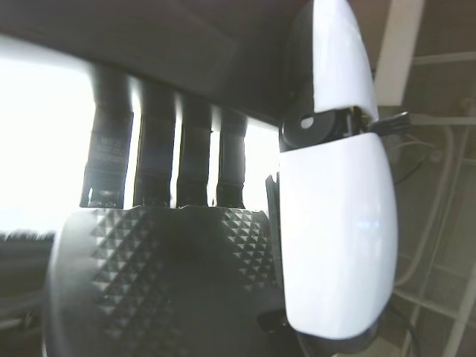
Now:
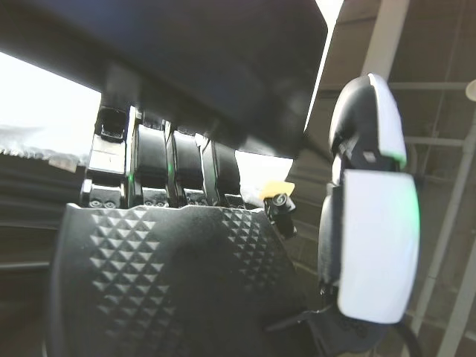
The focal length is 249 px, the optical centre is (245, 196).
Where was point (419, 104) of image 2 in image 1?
[452, 79]
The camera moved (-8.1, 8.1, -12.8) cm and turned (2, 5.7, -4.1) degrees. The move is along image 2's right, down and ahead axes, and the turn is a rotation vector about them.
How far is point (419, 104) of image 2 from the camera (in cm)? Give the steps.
Match in image 1: (452, 79)
Lens distortion: too large to triangulate
Depth by eye: about 185.8 cm
